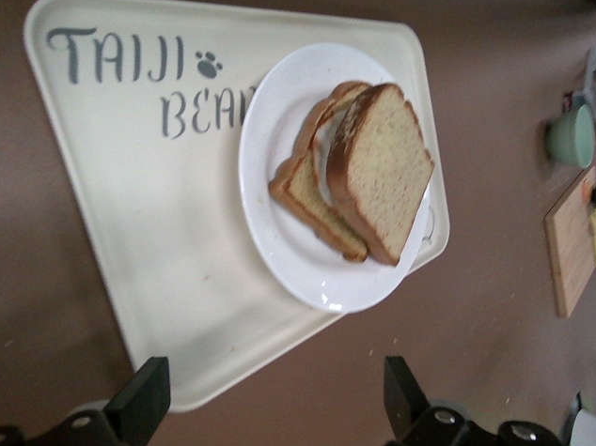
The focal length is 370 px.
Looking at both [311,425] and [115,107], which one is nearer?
[115,107]

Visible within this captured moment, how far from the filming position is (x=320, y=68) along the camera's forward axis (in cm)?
30.1

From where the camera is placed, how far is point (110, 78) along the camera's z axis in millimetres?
226

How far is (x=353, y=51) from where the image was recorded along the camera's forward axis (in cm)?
32.0

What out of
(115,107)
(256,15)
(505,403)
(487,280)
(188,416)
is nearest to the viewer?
(115,107)

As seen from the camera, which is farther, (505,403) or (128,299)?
(505,403)

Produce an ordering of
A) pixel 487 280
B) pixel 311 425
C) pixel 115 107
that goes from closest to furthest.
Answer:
1. pixel 115 107
2. pixel 311 425
3. pixel 487 280

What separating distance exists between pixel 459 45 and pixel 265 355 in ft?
1.56

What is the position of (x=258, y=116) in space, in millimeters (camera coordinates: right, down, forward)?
(-28, -74, 256)

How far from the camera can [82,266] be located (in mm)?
215

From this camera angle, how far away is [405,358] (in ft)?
1.36

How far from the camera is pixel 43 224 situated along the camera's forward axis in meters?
0.20

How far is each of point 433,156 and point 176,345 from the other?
36.1 centimetres

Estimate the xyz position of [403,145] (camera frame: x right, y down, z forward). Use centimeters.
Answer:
(8.6, -6.4, 29.7)

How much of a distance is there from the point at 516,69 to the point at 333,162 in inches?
21.84

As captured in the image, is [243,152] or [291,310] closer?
[243,152]

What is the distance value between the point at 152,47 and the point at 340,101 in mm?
145

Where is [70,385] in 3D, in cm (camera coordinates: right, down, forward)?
(-13.2, 9.5, 21.0)

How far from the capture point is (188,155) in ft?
0.84

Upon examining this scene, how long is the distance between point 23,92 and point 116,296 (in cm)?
12.5

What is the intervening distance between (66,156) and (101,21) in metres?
0.09

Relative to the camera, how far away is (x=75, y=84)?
214 millimetres

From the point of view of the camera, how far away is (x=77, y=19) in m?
0.21
